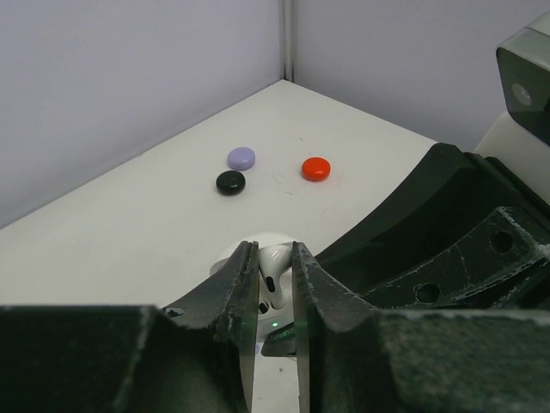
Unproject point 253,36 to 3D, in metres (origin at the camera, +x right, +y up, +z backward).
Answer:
(-0.047, 0.379, -0.735)

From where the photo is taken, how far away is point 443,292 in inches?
5.10

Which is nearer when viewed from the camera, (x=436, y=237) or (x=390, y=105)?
(x=436, y=237)

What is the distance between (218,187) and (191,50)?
29.0cm

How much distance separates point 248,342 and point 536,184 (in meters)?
0.130

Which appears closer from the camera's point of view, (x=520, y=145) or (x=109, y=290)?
(x=520, y=145)

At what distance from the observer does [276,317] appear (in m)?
0.166

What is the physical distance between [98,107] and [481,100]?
661 millimetres

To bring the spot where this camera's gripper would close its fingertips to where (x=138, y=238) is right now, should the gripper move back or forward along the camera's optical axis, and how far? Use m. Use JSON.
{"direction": "forward", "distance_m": 0.352}

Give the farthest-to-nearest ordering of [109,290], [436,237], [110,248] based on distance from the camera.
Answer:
[110,248], [109,290], [436,237]

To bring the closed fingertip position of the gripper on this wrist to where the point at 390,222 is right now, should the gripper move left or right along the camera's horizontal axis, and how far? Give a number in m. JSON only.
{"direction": "right", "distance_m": 0.054}

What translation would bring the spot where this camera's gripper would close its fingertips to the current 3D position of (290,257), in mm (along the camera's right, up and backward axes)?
(6, -3, -2)

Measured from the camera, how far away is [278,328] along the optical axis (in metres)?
0.168

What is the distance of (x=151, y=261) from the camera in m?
0.473

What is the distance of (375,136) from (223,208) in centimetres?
33.3

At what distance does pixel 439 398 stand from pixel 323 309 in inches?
1.91

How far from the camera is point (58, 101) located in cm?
52.1

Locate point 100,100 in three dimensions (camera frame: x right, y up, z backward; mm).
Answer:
(-295, 185, -565)

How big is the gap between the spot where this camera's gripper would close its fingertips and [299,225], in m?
0.358

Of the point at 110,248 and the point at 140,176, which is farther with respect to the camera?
the point at 140,176

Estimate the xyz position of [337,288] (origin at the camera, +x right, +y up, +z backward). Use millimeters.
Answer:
(17, -22, -92)

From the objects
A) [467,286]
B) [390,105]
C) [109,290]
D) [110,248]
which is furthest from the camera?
[390,105]

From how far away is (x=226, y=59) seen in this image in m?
0.712

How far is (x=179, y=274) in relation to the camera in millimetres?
455

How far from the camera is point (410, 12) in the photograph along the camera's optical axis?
23.00 inches

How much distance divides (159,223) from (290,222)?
202mm

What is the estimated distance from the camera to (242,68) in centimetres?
75.7
